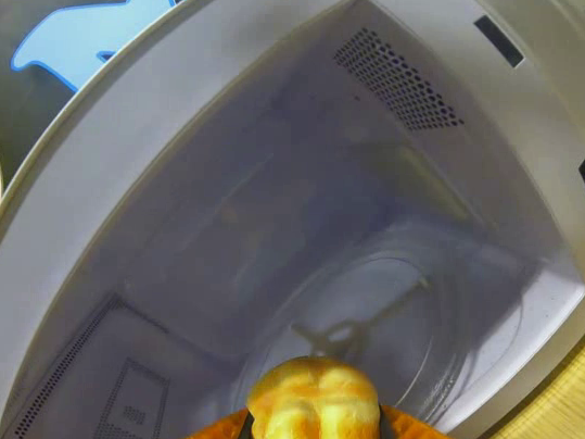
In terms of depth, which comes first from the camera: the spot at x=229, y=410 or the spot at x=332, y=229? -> The spot at x=229, y=410.
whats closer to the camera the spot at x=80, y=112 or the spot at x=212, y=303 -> The spot at x=80, y=112.
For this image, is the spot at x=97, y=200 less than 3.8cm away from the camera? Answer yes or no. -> No.
